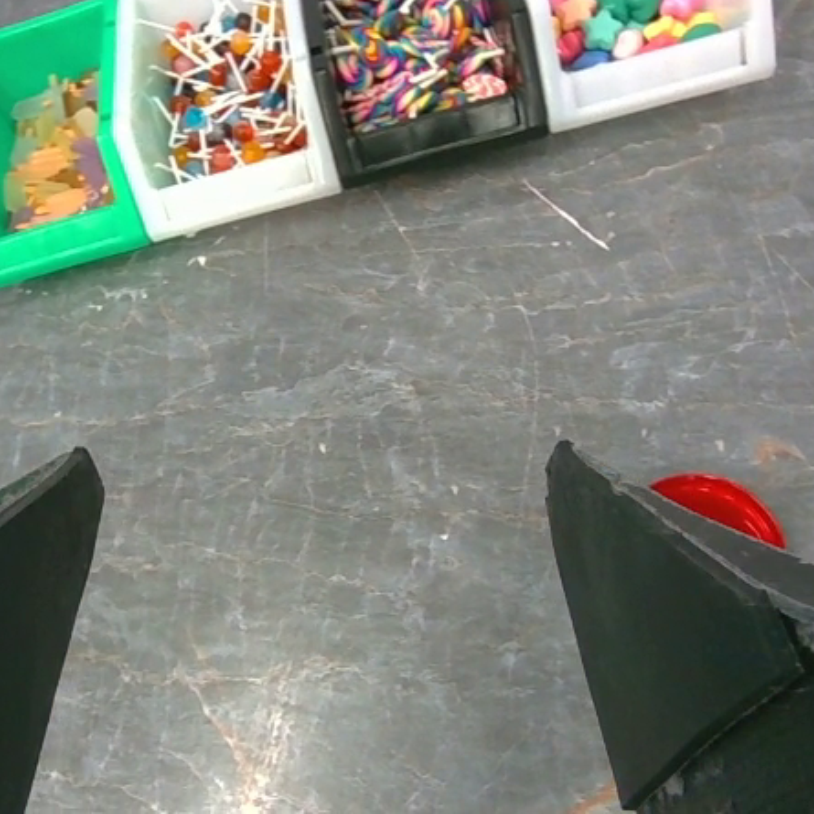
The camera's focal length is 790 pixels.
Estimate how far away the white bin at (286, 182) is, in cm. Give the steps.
Real size ≈ 11.9 cm
Opposite edges: (114, 110), (309, 70)
Size in pixels = sqrt((309 - 114)^2 + (110 - 70)^2) = 199 px
Depth = focal length * real size / size in pixels = 790 * 11.9 / 199 = 47.2 cm
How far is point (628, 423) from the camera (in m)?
0.377
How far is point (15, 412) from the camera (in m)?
0.481
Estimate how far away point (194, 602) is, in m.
0.393
